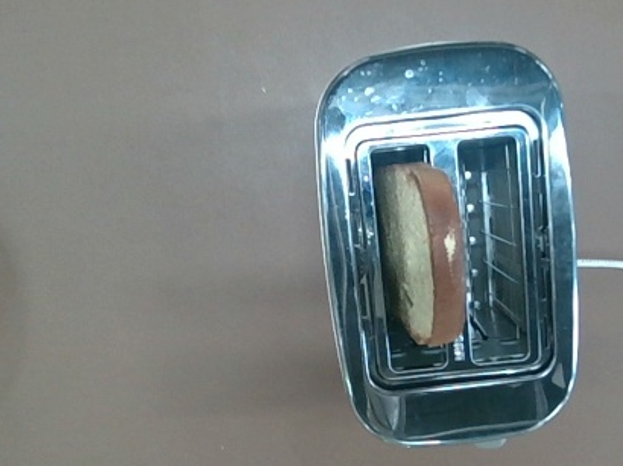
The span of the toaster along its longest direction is 246 millimeters.
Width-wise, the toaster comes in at 156 millimeters.
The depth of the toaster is 346 millimeters.
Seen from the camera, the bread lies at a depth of 321 millimeters.
